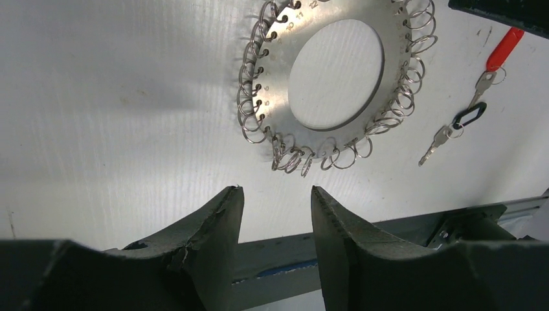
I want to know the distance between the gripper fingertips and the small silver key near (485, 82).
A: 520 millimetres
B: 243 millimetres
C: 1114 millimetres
B
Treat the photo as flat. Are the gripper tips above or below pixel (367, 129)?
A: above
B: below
B
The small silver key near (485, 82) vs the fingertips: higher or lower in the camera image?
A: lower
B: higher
B
